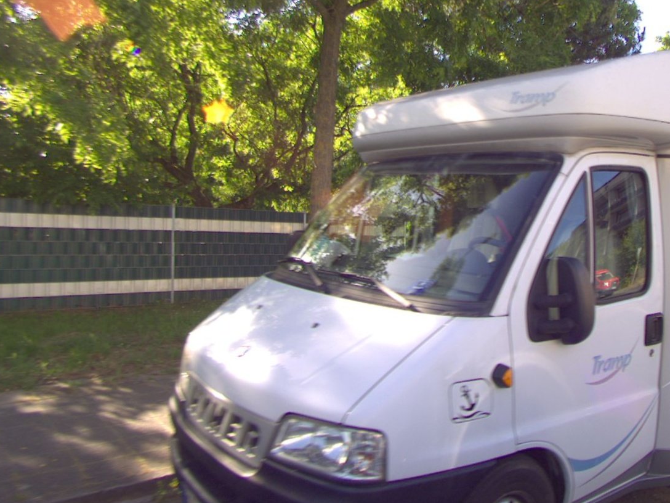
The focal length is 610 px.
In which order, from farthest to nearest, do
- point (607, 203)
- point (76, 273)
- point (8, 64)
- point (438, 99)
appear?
point (76, 273) → point (8, 64) → point (438, 99) → point (607, 203)

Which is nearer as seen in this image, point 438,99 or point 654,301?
point 654,301

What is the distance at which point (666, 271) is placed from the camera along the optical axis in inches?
115

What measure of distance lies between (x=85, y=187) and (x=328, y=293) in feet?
28.0

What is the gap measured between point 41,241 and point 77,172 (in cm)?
114

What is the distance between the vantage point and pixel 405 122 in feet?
11.4

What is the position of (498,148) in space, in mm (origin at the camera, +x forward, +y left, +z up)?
(2997, -827, 498)

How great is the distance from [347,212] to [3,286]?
25.2ft

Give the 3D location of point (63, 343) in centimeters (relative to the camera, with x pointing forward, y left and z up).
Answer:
(643, 258, -86)

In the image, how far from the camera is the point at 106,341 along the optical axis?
644 cm

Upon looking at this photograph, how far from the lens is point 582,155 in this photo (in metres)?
2.67

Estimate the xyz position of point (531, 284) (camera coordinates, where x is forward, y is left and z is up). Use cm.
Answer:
(245, -82, -13)

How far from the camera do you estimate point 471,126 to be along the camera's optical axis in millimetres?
3043

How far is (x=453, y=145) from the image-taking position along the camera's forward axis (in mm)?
3247

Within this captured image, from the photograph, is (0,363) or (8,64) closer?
(0,363)

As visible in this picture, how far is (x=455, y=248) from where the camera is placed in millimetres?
2913

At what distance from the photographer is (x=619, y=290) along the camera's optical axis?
2858 mm

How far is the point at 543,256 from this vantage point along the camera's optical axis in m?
2.53

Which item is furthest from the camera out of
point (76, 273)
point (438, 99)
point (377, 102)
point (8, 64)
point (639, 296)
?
point (76, 273)

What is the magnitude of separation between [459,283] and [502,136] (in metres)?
0.85

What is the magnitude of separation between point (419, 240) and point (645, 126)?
78.3 inches

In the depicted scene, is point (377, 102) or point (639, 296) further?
point (377, 102)

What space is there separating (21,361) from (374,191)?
3.71 metres
